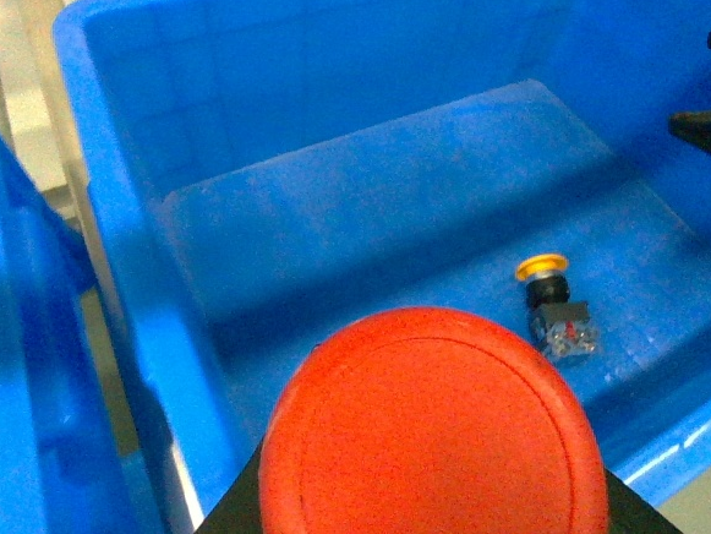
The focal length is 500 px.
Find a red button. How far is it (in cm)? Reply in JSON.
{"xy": [430, 442], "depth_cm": 6.3}
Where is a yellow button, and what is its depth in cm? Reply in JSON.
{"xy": [552, 301], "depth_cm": 35.5}
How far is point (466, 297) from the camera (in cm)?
37.9
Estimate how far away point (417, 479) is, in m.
0.06
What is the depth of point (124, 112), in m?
0.31
